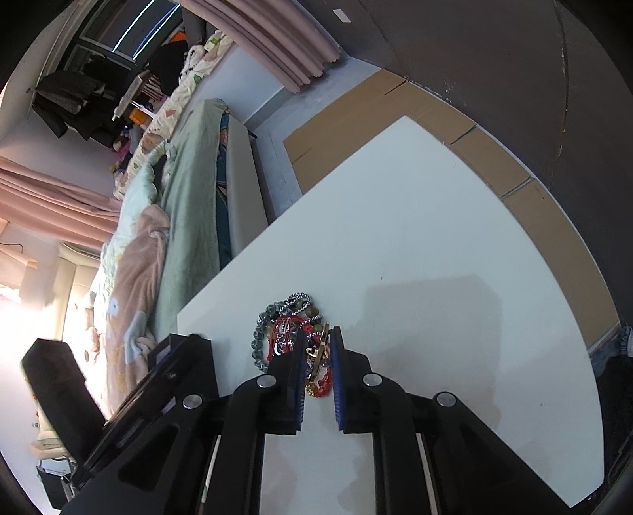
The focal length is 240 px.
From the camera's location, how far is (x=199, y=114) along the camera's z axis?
95.3 cm

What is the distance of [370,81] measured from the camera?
916 millimetres

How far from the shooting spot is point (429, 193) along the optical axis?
6.47 inches

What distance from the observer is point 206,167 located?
72.8cm

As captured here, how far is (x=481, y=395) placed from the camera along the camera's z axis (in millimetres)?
108

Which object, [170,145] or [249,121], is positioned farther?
[249,121]

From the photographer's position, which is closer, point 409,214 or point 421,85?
point 409,214

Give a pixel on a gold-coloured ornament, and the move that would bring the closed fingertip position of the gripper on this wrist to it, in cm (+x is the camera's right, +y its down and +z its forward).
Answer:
(319,348), offset (0.1, 2.2, 5.2)

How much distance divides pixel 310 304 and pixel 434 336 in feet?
0.341

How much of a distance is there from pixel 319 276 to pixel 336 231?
4.3cm

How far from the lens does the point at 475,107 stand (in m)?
0.498

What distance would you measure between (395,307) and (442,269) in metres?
0.042

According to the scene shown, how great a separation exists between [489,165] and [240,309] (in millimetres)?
727

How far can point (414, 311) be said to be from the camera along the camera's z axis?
0.502ft

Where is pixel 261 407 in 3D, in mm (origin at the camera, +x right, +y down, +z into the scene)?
(-17, 43, 67)

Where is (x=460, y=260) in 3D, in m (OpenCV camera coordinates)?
(0.095, -0.008, 0.140)

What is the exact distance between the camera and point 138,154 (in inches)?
50.14

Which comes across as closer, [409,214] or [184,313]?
[409,214]
